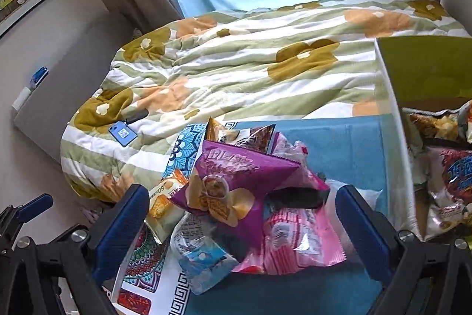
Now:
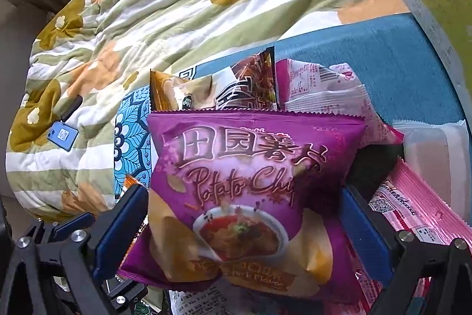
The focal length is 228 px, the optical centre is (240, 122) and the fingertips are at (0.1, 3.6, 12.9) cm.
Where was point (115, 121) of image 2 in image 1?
[177, 138]
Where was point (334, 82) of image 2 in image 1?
[288, 149]
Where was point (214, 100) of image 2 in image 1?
[236, 142]
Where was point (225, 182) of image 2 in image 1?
[217, 167]
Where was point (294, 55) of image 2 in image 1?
[289, 131]
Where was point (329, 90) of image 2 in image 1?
[285, 152]
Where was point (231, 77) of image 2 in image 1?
[248, 134]
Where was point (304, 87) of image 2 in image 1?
[278, 148]
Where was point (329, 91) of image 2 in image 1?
[285, 153]
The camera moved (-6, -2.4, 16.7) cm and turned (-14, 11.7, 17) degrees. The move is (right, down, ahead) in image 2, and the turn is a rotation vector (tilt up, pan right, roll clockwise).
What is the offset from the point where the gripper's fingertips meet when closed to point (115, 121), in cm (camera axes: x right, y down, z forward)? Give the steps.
Same point in image 1: (177, 138)
Lens distortion: too large to triangulate
Depth by eye ≈ 28.2 cm
Right of the camera ≈ -17.3 cm
Down from the camera ≈ -0.1 cm
Offset = (right, down, depth) − fingertips = (-17.3, -0.1, 28.2) − (0.1, 3.6, 12.9) = (-17.4, -3.7, 15.3) cm
Would the fingertips close on that exact spot? no
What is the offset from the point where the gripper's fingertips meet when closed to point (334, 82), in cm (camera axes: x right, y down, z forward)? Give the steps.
Same point in image 1: (288, 149)
Lens distortion: small
Corrected for the turn = (288, 149) rotated by (14, -11.7, -17) degrees = (239, 85)
Disparity in x = 239 − 334 = -95 px
Pixels from centre = 239 − 240 = -1 px
Depth = (focal length × move right − pixels from centre × move ahead) ÷ disparity = (228 × (-6) − (-1) × 16.7) ÷ (-95) = (-1368 − (-16.7)) ÷ (-95) = -1351.3 ÷ (-95) = 14.2 cm
Right of the camera ≈ 6.3 cm
Down from the camera ≈ -2.7 cm
Offset = (right, down, depth) − fingertips = (6.3, -2.7, 14.2) − (0.1, 3.6, 12.9) = (6.2, -6.3, 1.3) cm
Would the fingertips close on that exact spot? no
